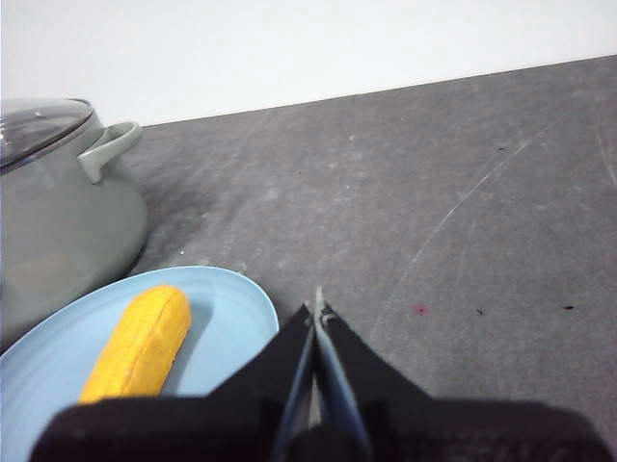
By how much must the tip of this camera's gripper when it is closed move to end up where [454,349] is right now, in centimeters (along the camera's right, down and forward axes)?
(8.3, 4.6, 12.7)

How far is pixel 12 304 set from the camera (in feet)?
1.001

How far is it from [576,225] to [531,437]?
0.333 m

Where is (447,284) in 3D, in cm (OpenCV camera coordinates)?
(9.3, 3.9, 30.9)

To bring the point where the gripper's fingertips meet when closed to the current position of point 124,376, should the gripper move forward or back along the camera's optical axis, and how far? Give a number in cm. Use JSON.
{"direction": "forward", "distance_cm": 10.8}

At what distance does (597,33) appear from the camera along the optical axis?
0.628 metres

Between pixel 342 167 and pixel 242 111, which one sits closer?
pixel 342 167

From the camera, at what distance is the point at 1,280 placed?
29.6 cm

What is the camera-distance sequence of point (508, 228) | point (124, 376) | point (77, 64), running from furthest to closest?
point (77, 64), point (508, 228), point (124, 376)

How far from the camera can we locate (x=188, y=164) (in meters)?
0.618

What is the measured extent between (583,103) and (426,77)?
0.250 metres

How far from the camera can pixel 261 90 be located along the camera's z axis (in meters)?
0.762

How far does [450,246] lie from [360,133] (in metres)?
0.287

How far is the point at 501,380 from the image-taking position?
23.8cm

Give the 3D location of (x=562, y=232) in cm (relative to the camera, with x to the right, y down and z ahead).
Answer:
(18.7, 0.2, 33.2)

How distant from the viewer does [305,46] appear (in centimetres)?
70.8

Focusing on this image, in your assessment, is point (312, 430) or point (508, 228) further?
point (508, 228)

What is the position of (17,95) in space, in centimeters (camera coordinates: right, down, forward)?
(-57.4, -25.8, 83.7)

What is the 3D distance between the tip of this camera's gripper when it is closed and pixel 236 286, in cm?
20.1

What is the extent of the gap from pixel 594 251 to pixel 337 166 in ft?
0.921

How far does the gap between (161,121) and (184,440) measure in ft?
2.797

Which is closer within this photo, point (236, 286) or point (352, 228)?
point (236, 286)

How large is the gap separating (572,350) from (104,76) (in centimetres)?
83.4

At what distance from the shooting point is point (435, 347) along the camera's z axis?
26.5cm

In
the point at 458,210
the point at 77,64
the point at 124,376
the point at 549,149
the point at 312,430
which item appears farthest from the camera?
the point at 77,64

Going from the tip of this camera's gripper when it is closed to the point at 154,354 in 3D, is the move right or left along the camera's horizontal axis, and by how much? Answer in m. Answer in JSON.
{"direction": "left", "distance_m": 0.098}

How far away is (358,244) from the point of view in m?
0.372
